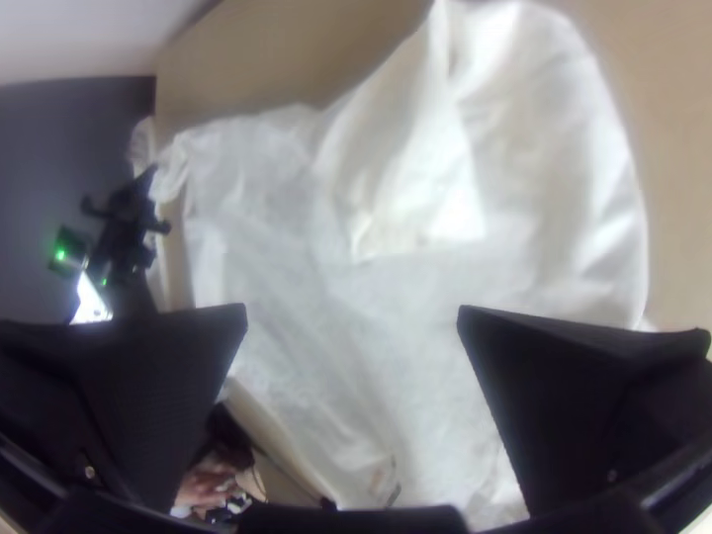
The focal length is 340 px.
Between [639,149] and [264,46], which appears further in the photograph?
[264,46]

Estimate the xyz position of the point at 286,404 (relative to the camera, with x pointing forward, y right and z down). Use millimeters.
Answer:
(386, -84, 170)

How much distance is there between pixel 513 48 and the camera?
143 mm

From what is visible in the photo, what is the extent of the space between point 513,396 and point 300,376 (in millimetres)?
299

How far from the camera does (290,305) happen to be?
12.72 inches

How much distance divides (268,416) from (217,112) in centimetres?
45.9

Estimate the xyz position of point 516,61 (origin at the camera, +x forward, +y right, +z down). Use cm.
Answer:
(14.5, 8.9, -10.9)

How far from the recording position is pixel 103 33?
21.69 inches

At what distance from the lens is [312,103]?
10.27 inches

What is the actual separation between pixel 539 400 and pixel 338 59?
10.22 inches

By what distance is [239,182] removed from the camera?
0.332 metres

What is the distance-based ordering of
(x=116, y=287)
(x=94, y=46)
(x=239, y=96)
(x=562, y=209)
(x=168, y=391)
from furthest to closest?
(x=94, y=46) > (x=116, y=287) > (x=239, y=96) > (x=562, y=209) > (x=168, y=391)

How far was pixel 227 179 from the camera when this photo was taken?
13.50 inches

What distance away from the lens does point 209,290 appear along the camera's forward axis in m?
0.402

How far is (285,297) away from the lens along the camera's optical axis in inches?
12.69

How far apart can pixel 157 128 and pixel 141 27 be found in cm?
33.4

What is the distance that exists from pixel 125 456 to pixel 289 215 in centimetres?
25.4

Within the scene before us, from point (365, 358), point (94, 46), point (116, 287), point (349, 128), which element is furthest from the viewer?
point (94, 46)

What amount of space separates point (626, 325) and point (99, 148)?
5.778 ft

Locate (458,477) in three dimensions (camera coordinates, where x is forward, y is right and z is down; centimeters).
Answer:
(22.7, 8.1, 17.2)

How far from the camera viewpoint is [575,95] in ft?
0.428

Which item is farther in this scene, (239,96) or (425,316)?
(239,96)

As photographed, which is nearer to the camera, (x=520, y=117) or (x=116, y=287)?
(x=520, y=117)
